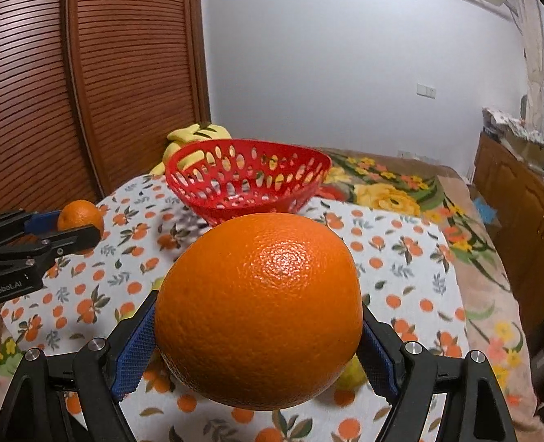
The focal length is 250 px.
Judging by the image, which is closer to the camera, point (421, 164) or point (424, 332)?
point (424, 332)

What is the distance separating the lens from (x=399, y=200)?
3.287 ft

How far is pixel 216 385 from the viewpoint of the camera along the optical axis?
0.229 feet

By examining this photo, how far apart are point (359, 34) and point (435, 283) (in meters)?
2.012

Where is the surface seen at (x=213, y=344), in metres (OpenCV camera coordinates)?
(-0.018, 0.039, 0.070)

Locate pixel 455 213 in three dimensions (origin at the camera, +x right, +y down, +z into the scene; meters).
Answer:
(0.836, -0.038, 0.917)

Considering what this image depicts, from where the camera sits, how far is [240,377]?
68mm

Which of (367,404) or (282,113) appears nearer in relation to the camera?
(367,404)

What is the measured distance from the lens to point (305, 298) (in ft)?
0.247

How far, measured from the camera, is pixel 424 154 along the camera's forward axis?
1.872 metres

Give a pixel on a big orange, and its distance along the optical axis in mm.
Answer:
[259, 310], 72 mm

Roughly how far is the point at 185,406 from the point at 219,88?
97.05 inches

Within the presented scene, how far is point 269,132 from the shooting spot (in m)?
2.264

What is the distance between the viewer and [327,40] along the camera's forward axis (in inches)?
62.90

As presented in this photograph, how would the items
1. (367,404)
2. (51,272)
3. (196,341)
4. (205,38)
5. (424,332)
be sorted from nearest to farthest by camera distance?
(196,341), (367,404), (424,332), (51,272), (205,38)

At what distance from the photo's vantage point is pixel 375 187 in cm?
109.3

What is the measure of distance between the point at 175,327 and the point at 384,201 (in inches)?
41.72

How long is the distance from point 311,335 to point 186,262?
51 millimetres
